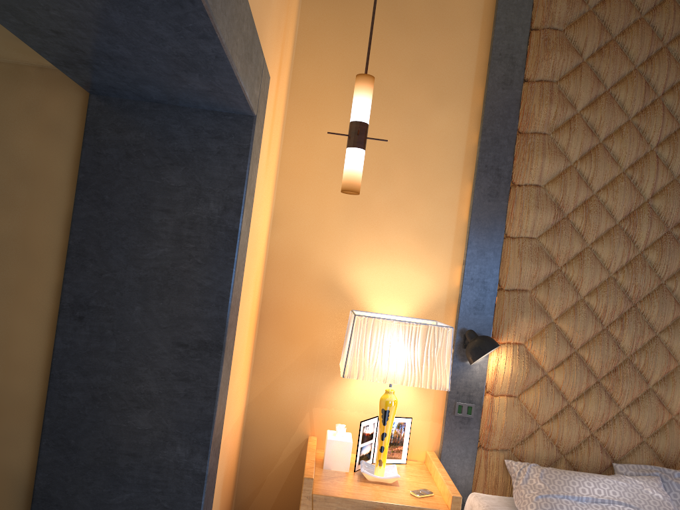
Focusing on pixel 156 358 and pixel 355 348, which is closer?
pixel 156 358

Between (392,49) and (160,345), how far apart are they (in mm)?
2187

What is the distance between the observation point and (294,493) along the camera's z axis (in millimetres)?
3277

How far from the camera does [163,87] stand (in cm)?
186

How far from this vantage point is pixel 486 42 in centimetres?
335

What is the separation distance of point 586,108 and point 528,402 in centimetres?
166

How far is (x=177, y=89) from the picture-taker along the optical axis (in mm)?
1860

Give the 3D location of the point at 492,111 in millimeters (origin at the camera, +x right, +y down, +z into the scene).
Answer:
(851, -868, 3286)

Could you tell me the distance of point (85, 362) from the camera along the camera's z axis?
2036mm

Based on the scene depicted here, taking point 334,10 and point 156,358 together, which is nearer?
point 156,358

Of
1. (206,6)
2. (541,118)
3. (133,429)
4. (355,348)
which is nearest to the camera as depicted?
(206,6)

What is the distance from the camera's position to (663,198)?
326cm

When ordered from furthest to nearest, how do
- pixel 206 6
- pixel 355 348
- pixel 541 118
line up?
pixel 541 118
pixel 355 348
pixel 206 6

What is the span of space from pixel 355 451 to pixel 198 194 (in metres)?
1.87

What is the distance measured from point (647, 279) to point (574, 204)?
577 mm

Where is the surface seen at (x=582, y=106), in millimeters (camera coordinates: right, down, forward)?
(1346, -894, 3275)

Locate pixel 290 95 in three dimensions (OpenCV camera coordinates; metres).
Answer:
(-0.28, -0.97, 3.32)

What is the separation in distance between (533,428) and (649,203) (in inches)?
55.4

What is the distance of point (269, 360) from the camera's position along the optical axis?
10.8ft

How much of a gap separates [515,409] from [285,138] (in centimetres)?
197

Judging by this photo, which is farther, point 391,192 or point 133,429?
point 391,192

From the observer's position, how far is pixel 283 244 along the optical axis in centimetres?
330

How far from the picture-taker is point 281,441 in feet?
10.8
